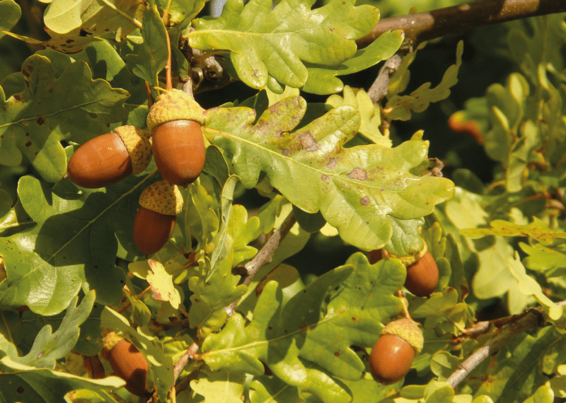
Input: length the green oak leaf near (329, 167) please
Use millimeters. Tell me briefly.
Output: Approximately 74 mm.
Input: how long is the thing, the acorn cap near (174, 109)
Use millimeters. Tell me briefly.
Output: Probably 15 mm.
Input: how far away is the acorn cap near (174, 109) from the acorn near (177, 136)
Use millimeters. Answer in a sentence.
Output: That's roughly 9 mm.
